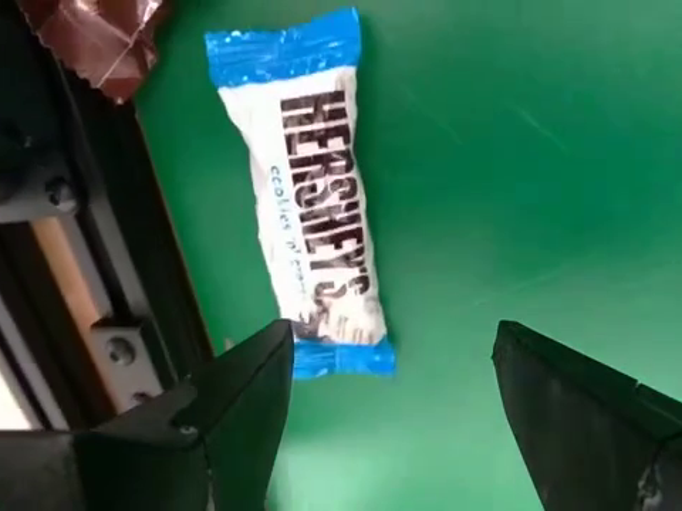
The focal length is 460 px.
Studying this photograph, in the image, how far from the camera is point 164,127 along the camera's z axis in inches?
5.01

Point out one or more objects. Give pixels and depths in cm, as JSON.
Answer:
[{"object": "brown wrapper", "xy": [100, 34], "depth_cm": 10.8}]

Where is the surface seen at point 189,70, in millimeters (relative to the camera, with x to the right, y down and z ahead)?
(-39, -48, 119)

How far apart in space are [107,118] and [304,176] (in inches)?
2.16

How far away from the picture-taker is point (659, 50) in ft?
0.304

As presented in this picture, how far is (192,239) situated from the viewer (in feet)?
0.463

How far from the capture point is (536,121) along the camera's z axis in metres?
0.104

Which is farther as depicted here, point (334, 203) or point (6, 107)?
point (334, 203)

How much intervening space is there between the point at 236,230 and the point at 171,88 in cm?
4.2

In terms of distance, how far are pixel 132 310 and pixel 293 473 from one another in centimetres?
9.1

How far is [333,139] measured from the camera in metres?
0.108

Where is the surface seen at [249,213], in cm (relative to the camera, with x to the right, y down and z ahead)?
(-2.6, -1.2, 13.2)

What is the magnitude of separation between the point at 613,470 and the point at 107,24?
0.436ft

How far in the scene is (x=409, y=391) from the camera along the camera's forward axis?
0.145 meters

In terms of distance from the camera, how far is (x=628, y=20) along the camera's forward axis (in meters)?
0.092

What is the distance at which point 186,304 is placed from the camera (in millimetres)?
148

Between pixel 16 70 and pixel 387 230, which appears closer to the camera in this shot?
pixel 16 70
